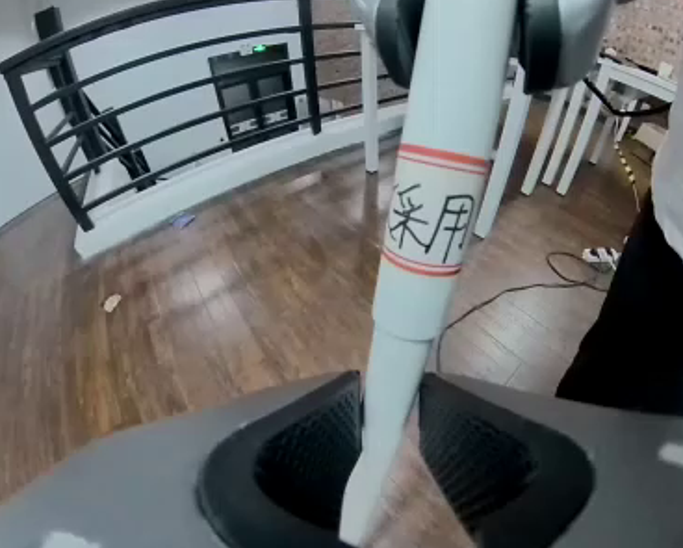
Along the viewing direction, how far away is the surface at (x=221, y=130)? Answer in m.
The z-distance from the camera to the surface at (x=221, y=130) is 6.2 m.
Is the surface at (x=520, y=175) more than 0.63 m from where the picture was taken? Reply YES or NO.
YES
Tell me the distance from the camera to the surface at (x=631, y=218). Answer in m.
Relative to the camera, the surface at (x=631, y=218) sits at a depth of 1.1 m.
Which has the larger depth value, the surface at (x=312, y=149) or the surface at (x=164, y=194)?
Given the surface at (x=312, y=149) and the surface at (x=164, y=194), the farther one from the lens is the surface at (x=312, y=149).
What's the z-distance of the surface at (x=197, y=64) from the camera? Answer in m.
Along the camera's viewing axis, the surface at (x=197, y=64) is 4.8 m out.
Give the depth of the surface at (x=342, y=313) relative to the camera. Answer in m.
The surface at (x=342, y=313) lies at roughly 1.0 m from the camera.
